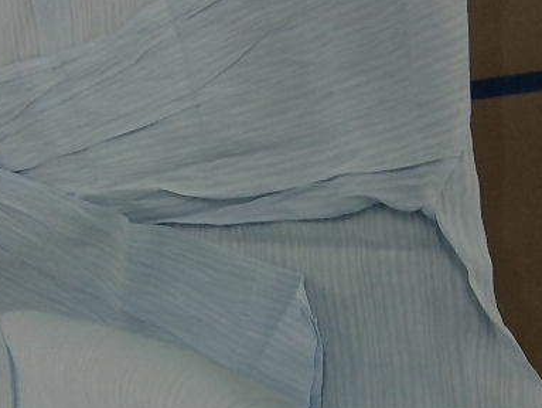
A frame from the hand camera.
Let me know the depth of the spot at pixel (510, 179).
around 33.6 cm

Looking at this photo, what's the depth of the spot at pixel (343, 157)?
around 36.3 cm

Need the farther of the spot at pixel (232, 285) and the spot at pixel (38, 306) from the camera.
the spot at pixel (38, 306)

